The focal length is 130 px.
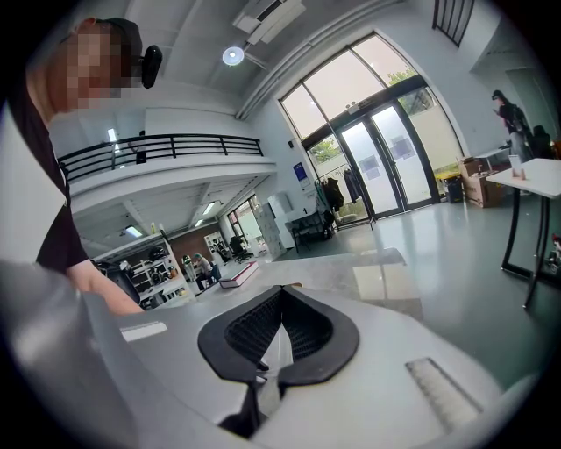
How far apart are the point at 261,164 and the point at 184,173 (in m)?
2.08

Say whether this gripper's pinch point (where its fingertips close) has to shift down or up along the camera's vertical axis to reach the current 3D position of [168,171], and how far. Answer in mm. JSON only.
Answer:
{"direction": "up", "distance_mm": 988}

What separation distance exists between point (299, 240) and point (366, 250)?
2.10 meters

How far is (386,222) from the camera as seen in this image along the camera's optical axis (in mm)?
2475

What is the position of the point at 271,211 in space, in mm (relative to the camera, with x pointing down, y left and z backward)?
(-281, 350, -4037)

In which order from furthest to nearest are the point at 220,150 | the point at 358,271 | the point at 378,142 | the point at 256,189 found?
the point at 256,189, the point at 220,150, the point at 378,142, the point at 358,271

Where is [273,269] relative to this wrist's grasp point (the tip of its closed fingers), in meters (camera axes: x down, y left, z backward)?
(0.257, 0.048, -0.701)

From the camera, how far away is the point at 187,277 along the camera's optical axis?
466.5 cm

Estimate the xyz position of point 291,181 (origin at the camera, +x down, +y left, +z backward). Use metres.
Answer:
(-1.120, -0.253, -3.704)

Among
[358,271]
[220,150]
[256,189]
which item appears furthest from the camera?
[256,189]

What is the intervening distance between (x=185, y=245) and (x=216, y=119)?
16.388 ft

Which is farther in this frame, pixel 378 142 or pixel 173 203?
pixel 173 203

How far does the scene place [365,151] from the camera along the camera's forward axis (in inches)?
101.40

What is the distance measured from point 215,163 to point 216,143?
0.90 metres

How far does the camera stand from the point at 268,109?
133.41 inches

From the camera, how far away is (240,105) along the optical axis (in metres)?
3.71

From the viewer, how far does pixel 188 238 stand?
5.06 m

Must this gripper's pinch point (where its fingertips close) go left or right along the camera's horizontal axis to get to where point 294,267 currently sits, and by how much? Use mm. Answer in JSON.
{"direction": "right", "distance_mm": 77}

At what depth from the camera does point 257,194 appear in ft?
15.70

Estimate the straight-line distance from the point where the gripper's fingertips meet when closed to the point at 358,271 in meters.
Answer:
0.48

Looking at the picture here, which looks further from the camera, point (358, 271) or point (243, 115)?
point (243, 115)

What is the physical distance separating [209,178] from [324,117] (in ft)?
10.38

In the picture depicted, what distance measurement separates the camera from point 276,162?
382.3cm

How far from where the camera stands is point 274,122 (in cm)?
341.8

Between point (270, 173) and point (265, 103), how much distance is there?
2353 mm

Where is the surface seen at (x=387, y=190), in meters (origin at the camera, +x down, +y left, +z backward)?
(-0.695, -2.424, -2.536)

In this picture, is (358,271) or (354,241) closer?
(358,271)
